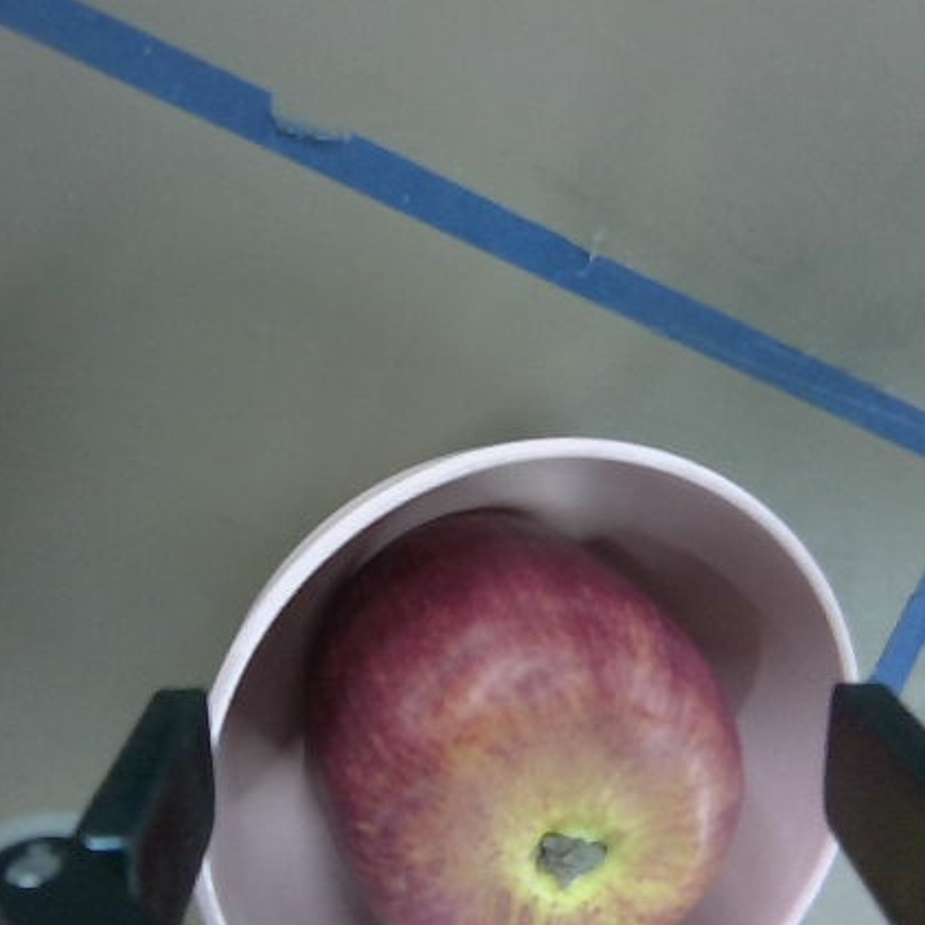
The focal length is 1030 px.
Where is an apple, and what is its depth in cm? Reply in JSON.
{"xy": [522, 746], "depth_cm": 16.2}
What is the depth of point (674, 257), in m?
0.219
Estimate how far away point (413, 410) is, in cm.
21.2
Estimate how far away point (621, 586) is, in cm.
18.1
